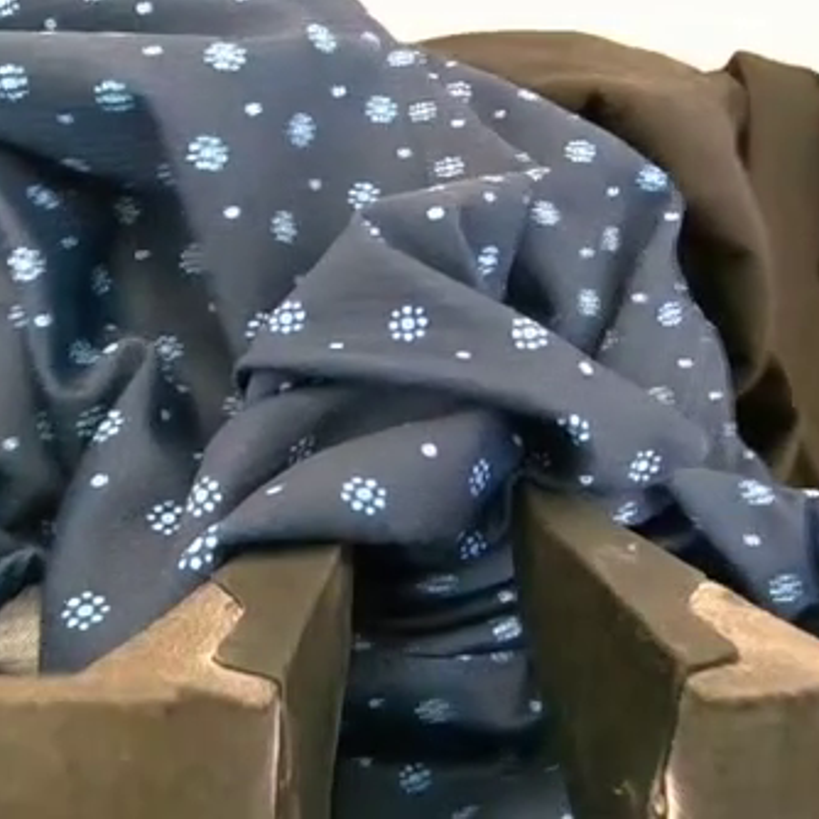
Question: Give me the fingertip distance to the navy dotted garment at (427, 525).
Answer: 1.9 centimetres

